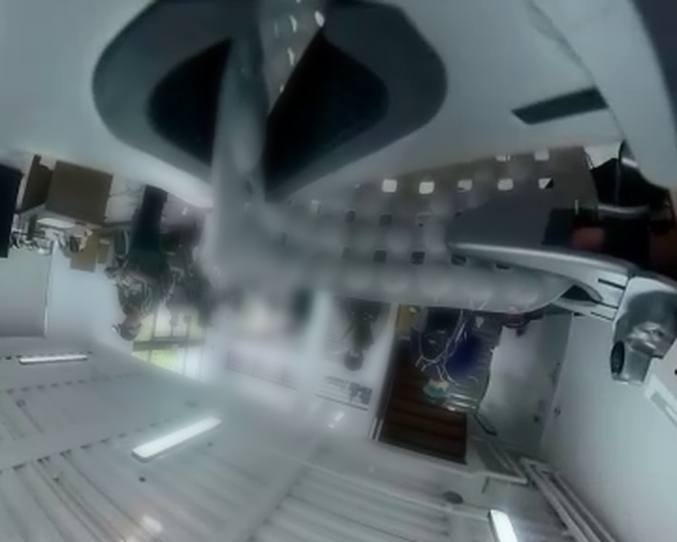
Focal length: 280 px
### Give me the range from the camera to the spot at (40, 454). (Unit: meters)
The depth is 1.22 meters.

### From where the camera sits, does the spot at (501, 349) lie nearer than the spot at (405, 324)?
No

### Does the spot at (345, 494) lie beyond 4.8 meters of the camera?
No

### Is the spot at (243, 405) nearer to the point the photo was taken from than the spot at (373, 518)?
No

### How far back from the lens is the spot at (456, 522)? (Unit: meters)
It's roughly 2.03 meters from the lens.

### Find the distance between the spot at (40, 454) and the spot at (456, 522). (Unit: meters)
Somewhere around 3.95 meters.

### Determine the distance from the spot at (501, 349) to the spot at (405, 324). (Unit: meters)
About 2.61 meters, straight-line.

